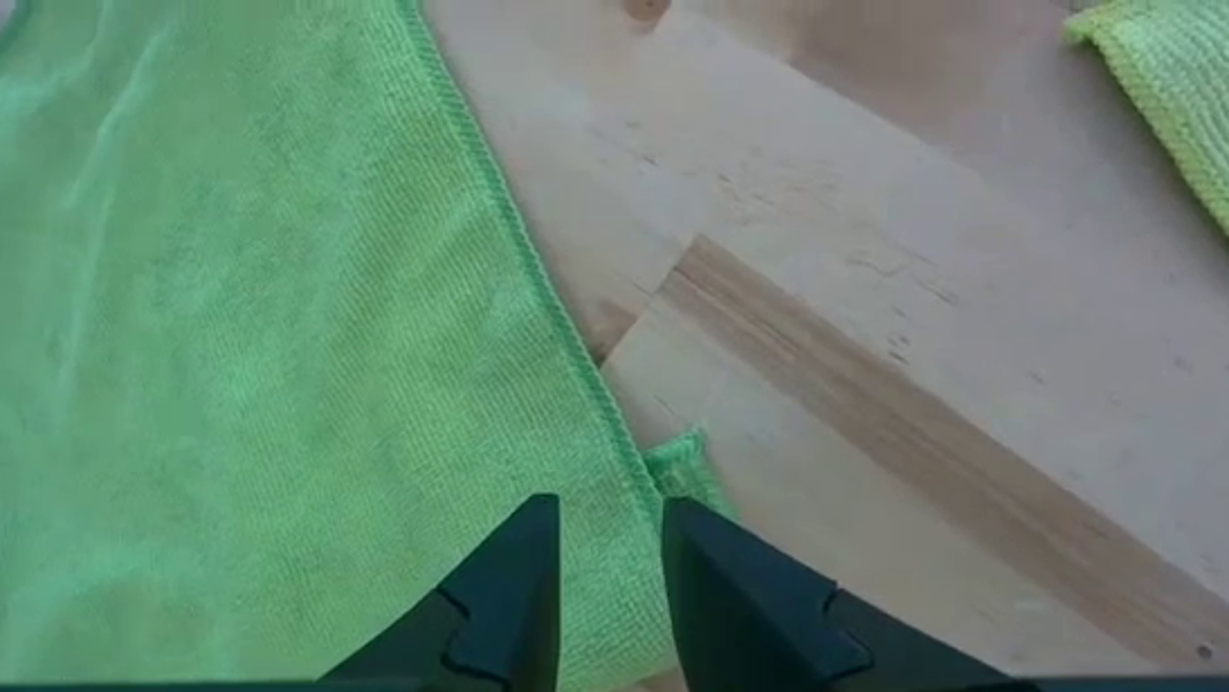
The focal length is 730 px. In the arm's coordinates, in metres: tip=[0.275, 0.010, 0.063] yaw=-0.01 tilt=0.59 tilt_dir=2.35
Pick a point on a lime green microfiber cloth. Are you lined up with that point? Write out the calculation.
Lime green microfiber cloth: pixel (1189, 48)
Going straight down, the gripper lands at: (733, 492)
Offset right in the image ≈ 0.089 m
Offset up in the image ≈ 0.090 m
Image right, in the arm's axes = (cos(yaw), sin(yaw)) = (cos(-0.01), sin(-0.01)) = (1.000, -0.010)
Image up, in the arm's axes = (-sin(yaw), cos(yaw)) = (0.010, 1.000)
Move = offset right * image right + offset up * image up = 0.089 * (1.000, -0.010) + 0.090 * (0.010, 1.000) = (0.090, 0.089) m
Goal = tip + move = (0.275, 0.010) + (0.090, 0.089) = (0.365, 0.099) m
Distance to move = sqrt(0.090^2 + 0.089^2) = 0.127 m
Lined up (within 0.02 m)? 0.127 >= 0.02, so no
